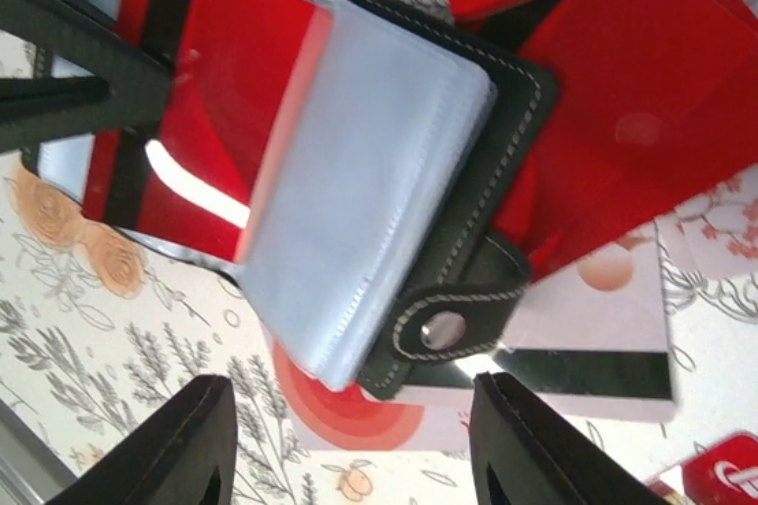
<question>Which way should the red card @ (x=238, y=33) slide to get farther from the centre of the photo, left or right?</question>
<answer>left</answer>
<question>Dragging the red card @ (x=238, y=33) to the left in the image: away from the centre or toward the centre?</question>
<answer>away from the centre</answer>
